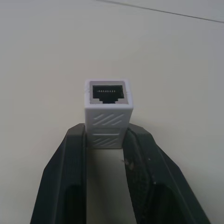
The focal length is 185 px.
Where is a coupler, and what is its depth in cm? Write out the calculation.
Location: (107, 112)
Endpoints: (85, 114), (131, 114)
Span in pixels = 131 - 85 = 46 px
Physical span ≈ 1.9 cm
Distance = focal length * physical span / span in pixels = 185 * 1.9 / 46 = 7.6 cm
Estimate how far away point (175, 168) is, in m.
0.062
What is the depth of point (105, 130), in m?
0.085
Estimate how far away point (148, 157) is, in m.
0.064
